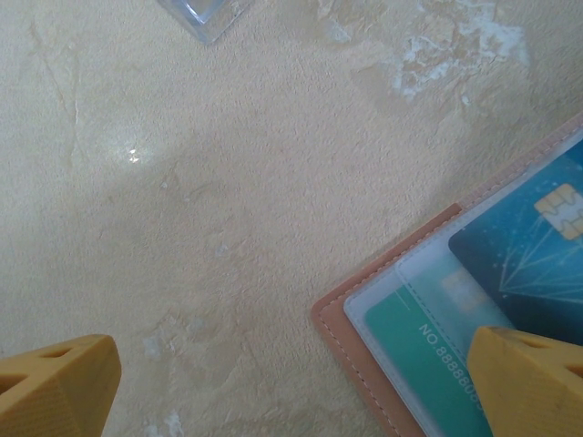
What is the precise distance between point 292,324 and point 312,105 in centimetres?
7.7

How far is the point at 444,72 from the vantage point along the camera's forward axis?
0.117m

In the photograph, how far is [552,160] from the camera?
0.313 ft

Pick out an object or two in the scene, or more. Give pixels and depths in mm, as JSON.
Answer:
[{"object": "card holder", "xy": [333, 314], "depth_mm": 112}, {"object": "table", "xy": [228, 182], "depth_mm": 132}]

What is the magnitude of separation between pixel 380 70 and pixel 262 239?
0.235 feet

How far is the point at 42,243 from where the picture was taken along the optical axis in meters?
0.151

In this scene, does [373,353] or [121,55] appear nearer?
[373,353]

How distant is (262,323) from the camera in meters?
0.121

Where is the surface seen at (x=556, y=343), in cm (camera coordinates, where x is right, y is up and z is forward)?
(6.0, -2.8, 7.8)

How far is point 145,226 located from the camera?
0.139 meters

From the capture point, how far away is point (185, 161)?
138 millimetres

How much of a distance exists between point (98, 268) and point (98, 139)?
55mm

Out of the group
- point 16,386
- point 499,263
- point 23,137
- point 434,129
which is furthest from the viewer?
point 23,137

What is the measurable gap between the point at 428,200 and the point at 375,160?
0.021 m

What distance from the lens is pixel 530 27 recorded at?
0.111 metres

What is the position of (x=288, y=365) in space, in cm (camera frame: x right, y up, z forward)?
(0.0, -4.9, 11.7)

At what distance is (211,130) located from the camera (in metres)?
0.137
